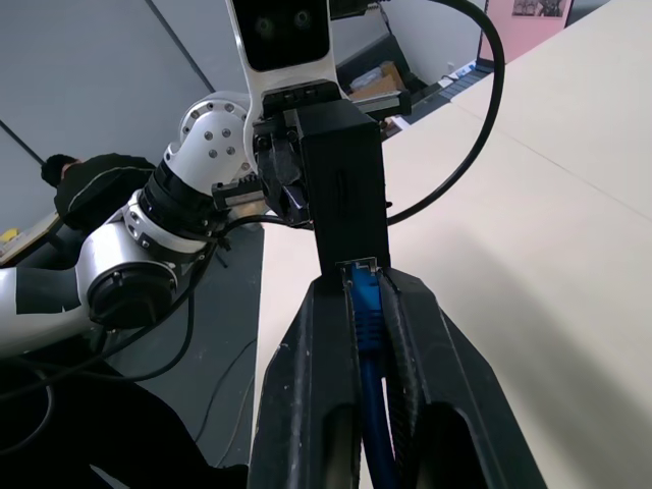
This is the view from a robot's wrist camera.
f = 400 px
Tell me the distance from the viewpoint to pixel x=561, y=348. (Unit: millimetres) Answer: ~283 millimetres.
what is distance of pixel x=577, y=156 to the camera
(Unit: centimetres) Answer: ~41.4 centimetres.
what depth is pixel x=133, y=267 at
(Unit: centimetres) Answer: ~29.2 centimetres.
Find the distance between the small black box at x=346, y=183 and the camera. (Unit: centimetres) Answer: ~10.7 centimetres.
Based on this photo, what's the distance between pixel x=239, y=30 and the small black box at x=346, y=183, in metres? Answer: ~0.102 metres.
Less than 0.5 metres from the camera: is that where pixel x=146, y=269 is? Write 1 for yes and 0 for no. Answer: 1
